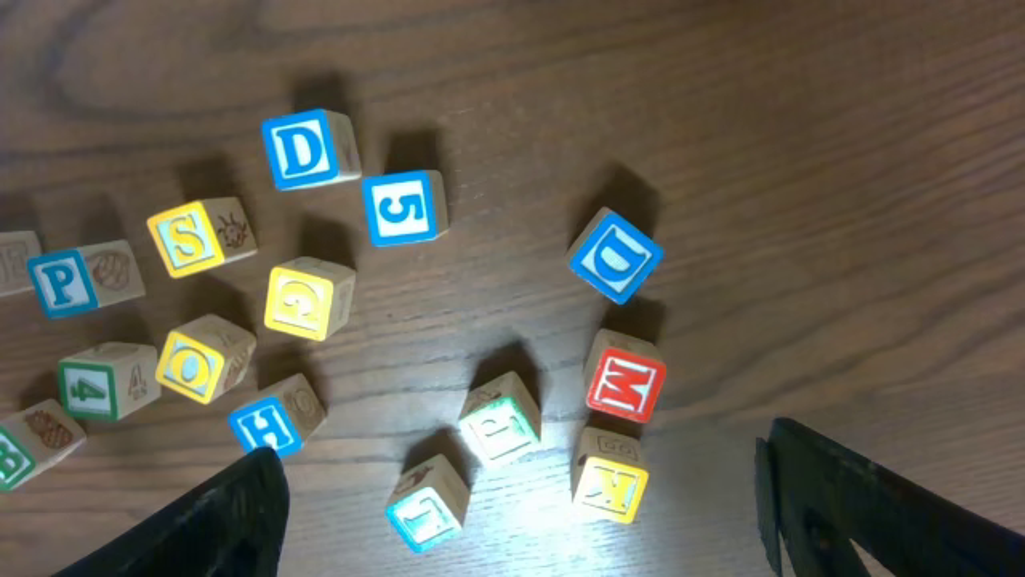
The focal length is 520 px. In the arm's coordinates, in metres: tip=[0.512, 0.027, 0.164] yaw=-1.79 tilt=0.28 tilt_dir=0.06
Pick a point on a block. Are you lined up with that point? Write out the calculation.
Block: at (614, 255)
Going straight down, the gripper lands at: (535, 301)
Error right in the picture ≈ 0.034 m
Error up in the picture ≈ 0.027 m
Picture right, in the arm's axes = (cos(yaw), sin(yaw)) = (cos(-1.79), sin(-1.79)) = (-0.217, -0.976)
Picture up, in the arm's axes = (-sin(yaw), cos(yaw)) = (0.976, -0.217)
Move = error right × picture right + error up × picture up = 0.034 × (-0.217, -0.976) + 0.027 × (0.976, -0.217) = (0.019, -0.039) m
Goal = tip + move = (0.512, 0.027) + (0.019, -0.039) = (0.531, -0.012) m
Length of the move = √(0.019² + (-0.039)²) = 0.043 m
Lined up (within 0.02 m)? 0.043 ≥ 0.02, so no
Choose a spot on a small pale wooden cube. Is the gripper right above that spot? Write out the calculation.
Small pale wooden cube: at (209, 350)
Going straight down, the gripper lands at: (535, 301)
Error right in the picture ≈ -0.157 m
Error up in the picture ≈ -0.022 m
Picture right, in the arm's axes = (cos(yaw), sin(yaw)) = (cos(-1.79), sin(-1.79)) = (-0.217, -0.976)
Picture up, in the arm's axes = (-sin(yaw), cos(yaw)) = (0.976, -0.217)
Move = error right × picture right + error up × picture up = -0.157 × (-0.217, -0.976) + (-0.022) × (0.976, -0.217) = (0.013, 0.158) m
Goal = tip + move = (0.512, 0.027) + (0.013, 0.158) = (0.525, 0.185) m
Length of the move = √(0.013² + 0.158²) = 0.159 m
Lined up (within 0.02 m)? 0.159 ≥ 0.02, so no
